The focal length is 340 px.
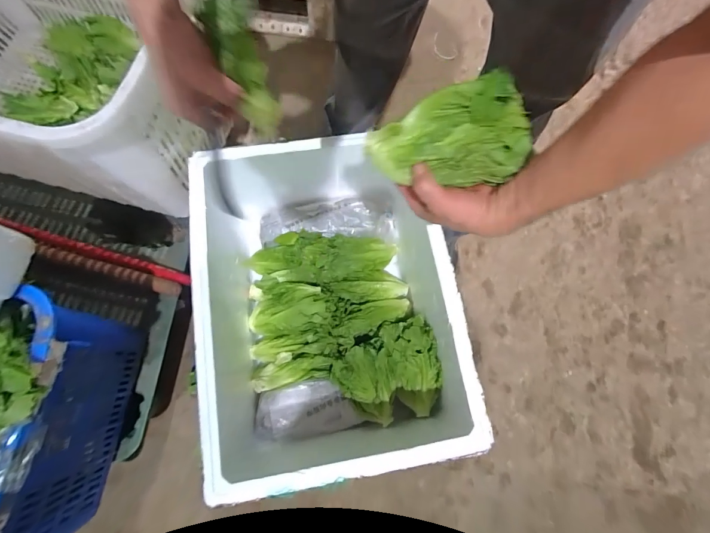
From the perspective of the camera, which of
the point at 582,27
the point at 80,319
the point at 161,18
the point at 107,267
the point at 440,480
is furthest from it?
the point at 440,480

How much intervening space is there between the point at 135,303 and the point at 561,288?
3.476 ft

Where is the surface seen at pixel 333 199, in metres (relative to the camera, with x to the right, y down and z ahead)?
(-0.054, -0.165, 0.827)

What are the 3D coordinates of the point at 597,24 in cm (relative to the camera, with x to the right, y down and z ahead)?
(25.7, -25.6, 35.6)

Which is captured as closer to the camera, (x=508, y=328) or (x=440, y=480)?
(x=440, y=480)

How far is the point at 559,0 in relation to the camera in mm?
353

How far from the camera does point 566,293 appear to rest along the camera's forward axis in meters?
0.918

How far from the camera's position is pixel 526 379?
852 millimetres

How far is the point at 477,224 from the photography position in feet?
1.198

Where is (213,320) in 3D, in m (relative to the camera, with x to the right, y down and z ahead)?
(-0.237, 0.090, 0.561)

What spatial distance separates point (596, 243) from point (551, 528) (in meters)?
0.729

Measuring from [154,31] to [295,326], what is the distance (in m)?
0.548

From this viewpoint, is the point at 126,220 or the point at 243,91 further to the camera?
the point at 126,220

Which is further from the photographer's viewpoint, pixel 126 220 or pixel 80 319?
pixel 126 220

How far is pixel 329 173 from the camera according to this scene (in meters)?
0.729

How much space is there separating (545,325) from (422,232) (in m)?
0.474

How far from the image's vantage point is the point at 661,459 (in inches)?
32.68

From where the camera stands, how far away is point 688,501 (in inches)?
30.63

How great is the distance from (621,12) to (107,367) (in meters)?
0.860

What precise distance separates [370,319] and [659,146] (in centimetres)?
57.8

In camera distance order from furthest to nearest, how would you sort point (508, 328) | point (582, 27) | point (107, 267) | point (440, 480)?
point (508, 328), point (440, 480), point (107, 267), point (582, 27)

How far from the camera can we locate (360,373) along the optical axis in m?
0.686

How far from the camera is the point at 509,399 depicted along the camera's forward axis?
82.3cm
